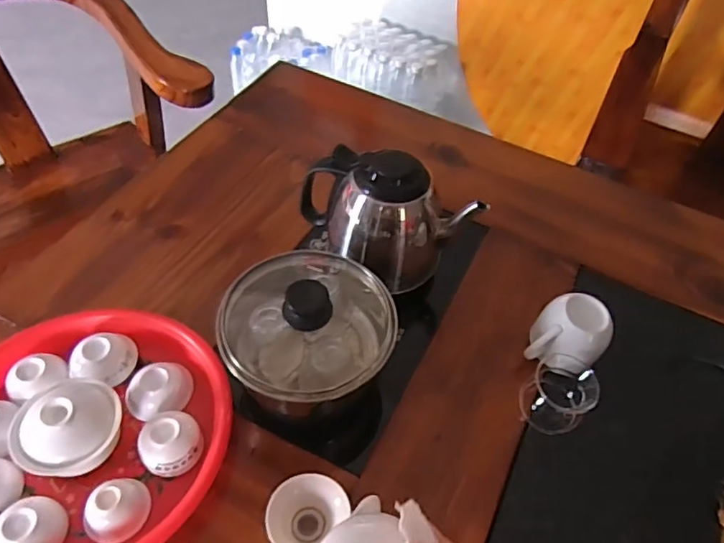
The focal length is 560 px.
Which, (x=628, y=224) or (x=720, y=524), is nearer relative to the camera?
(x=720, y=524)

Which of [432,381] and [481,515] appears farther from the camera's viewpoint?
[432,381]

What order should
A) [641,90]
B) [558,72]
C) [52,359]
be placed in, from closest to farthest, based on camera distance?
[52,359]
[641,90]
[558,72]

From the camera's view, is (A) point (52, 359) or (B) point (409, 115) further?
(B) point (409, 115)

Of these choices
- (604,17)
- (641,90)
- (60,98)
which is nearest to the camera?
(641,90)

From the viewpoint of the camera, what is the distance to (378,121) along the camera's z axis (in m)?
0.839

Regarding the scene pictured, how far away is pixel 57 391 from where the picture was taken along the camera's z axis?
50.2 cm

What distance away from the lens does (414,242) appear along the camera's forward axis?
0.608 meters

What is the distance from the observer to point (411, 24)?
1.818 m

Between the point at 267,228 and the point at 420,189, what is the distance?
0.726 ft

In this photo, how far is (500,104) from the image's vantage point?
1710mm

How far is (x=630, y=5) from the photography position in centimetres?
139.9

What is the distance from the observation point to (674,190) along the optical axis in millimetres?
1319

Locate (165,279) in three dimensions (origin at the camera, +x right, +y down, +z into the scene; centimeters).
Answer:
(-22.5, 0.9, 65.3)

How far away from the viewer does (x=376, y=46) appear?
169.5cm

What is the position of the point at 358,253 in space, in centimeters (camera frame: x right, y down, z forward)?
(-0.3, -2.0, 61.7)

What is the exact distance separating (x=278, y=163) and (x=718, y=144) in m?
1.063

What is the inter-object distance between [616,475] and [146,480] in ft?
1.446

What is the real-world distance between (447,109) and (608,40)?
21.81 inches

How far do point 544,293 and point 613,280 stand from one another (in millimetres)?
90

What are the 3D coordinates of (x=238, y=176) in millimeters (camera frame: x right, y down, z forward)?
(-167, -130, 768)

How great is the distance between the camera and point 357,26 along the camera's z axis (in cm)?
176.2

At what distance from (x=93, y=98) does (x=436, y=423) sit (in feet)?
7.464
